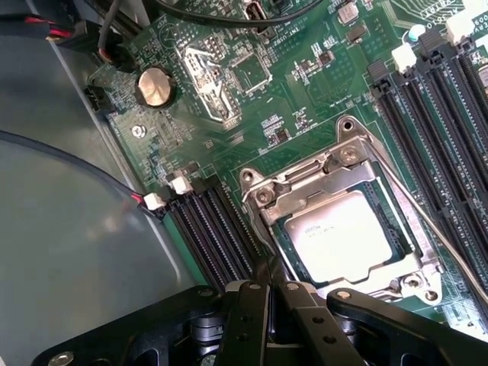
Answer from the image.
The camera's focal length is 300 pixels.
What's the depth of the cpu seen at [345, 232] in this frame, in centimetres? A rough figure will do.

Approx. 15 cm.

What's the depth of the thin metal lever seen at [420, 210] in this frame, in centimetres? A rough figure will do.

Approx. 14 cm.

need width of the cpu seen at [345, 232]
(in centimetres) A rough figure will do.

Approx. 4 cm.

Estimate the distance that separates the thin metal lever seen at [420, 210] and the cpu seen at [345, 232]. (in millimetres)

Approx. 36 mm.

